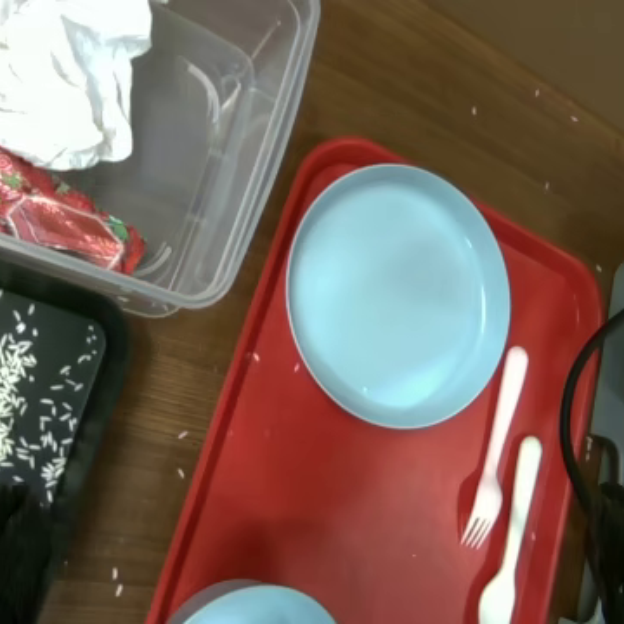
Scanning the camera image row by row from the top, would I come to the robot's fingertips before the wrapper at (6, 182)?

Nope.

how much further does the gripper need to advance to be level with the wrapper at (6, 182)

It's 9.1 inches.

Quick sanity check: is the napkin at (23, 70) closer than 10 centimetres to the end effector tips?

Nope.

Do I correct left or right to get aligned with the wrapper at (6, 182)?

Hmm, left.

